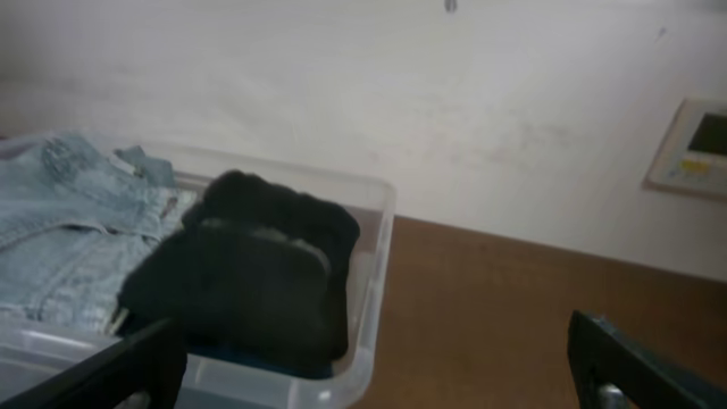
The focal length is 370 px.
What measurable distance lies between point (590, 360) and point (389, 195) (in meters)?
0.294

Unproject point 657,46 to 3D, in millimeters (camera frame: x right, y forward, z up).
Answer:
(406, 500, 215)

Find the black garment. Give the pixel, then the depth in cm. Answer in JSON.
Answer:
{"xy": [244, 278], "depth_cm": 21.4}

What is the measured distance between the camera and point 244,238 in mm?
242

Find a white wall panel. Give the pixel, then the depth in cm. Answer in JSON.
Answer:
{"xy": [692, 145], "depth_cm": 53.2}

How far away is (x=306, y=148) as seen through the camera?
639 millimetres

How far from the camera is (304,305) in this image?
0.213 m

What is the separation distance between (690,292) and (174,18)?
0.913 meters

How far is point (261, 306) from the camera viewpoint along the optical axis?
0.667 ft

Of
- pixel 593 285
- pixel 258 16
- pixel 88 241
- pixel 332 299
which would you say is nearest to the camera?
pixel 332 299

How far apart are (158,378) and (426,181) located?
572 millimetres

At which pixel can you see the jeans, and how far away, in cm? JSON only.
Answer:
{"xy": [57, 228], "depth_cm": 28.0}

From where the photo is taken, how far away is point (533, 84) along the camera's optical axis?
0.543 m

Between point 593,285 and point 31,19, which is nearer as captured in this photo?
point 593,285

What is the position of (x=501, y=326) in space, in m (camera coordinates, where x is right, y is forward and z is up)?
(0.161, 0.419, -0.141)

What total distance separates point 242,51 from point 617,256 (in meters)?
0.711

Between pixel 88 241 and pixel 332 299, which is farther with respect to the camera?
pixel 88 241

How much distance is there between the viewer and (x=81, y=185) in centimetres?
36.1

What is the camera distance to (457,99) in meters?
0.570

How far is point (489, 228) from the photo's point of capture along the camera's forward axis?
25.20 inches
